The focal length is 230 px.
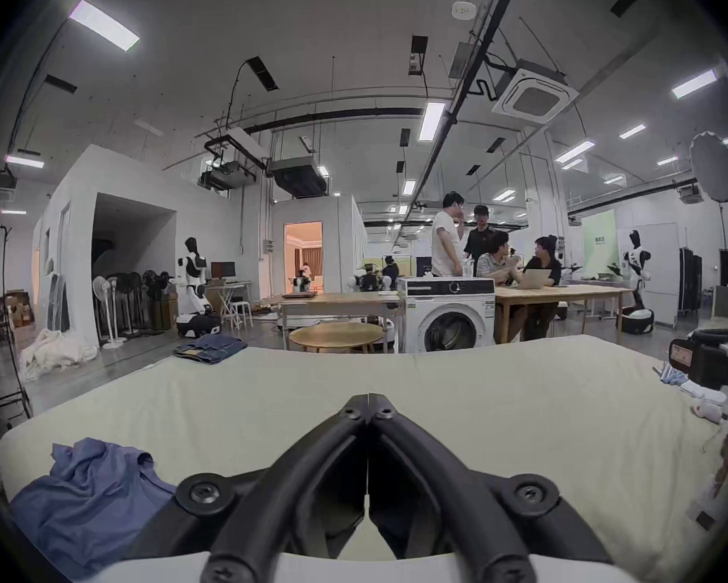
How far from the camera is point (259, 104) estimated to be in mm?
3672

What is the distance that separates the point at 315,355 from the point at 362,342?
0.66 meters

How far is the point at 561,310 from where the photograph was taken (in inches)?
127.28

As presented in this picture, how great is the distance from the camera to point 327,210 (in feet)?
20.49

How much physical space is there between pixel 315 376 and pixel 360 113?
426.0cm

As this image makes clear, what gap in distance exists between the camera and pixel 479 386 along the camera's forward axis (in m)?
0.58

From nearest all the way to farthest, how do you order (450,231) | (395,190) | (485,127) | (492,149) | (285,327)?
(285,327) < (450,231) < (485,127) < (492,149) < (395,190)

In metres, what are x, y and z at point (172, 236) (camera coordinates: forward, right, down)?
(3.624, -3.840, -1.115)

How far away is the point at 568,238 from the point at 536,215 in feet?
3.83

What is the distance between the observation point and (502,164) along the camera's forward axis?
19.413ft

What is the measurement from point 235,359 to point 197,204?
17.014ft

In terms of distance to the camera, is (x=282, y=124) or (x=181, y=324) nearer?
(x=181, y=324)

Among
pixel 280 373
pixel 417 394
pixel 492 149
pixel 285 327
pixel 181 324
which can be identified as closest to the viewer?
pixel 417 394

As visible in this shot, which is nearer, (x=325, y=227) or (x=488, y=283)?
(x=488, y=283)

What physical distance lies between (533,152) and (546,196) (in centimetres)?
138.3

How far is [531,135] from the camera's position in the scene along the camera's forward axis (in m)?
3.91

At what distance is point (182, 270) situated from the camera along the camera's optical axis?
9.301 ft

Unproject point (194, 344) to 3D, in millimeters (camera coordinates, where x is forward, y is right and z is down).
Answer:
(816, -719, 225)

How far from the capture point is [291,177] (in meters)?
4.97

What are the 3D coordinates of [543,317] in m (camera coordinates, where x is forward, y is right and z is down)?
(1.892, 1.788, 0.262)

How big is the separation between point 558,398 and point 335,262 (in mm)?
6161

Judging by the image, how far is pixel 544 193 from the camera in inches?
197.05

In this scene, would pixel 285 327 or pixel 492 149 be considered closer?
pixel 285 327
